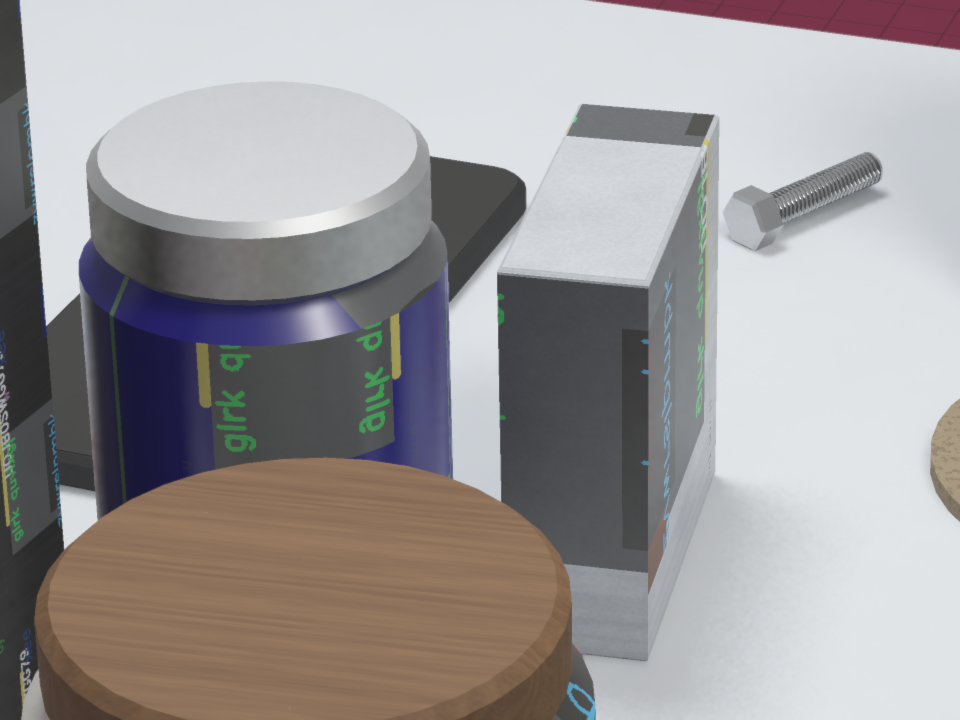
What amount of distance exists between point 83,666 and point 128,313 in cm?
11.3

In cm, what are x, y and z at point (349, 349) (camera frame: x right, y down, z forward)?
(-2.1, -0.2, 64.2)

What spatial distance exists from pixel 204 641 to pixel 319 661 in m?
0.017

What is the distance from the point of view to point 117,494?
0.666m

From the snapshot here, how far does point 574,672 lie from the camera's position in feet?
1.876

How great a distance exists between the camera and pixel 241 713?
53.3 cm

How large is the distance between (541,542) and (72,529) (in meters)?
0.260

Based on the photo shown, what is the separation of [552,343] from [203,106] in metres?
0.099

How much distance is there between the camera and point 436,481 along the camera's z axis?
58.6cm

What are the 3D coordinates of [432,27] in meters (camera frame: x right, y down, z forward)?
(-0.012, -0.086, 1.028)

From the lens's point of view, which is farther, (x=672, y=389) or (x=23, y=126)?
(x=672, y=389)

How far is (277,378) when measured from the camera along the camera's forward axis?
640 millimetres

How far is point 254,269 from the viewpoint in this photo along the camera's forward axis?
24.93 inches

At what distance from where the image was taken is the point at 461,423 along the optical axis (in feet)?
2.784

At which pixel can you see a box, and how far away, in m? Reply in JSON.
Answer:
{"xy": [614, 362], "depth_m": 0.736}

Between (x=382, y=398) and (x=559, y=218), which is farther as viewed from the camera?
(x=559, y=218)

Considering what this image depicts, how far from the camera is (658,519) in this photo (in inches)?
30.01

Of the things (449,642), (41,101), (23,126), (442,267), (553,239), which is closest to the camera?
(449,642)
